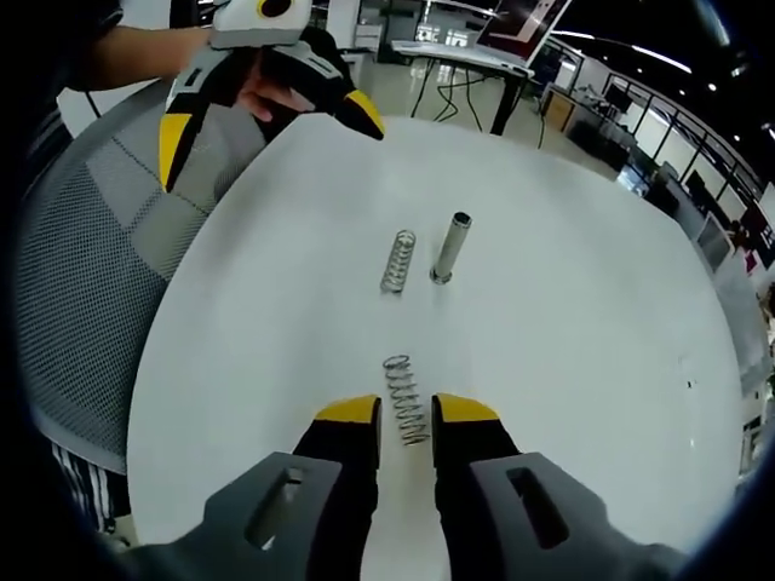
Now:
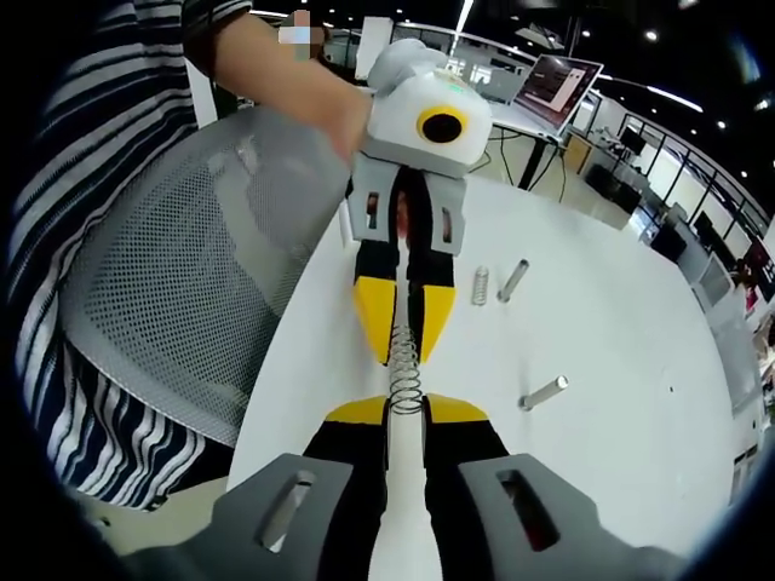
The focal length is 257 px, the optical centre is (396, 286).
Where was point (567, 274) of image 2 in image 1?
[549, 232]
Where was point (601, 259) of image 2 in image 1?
[595, 213]
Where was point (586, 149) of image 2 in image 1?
[569, 107]
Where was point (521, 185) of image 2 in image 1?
[493, 131]
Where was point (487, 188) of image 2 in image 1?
[439, 131]
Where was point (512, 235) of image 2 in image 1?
[468, 183]
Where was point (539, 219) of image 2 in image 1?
[509, 164]
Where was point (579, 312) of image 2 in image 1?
[569, 289]
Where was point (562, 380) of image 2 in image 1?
hidden
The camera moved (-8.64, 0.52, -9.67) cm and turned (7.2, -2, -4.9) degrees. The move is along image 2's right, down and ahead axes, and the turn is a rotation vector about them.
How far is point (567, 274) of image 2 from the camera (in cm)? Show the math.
Same point in image 1: (549, 232)
Lens distortion: too large to triangulate
Depth ~ 33.9 cm
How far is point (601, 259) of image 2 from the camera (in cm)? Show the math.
Same point in image 1: (595, 213)
Lens distortion: too large to triangulate
Depth ~ 39.6 cm
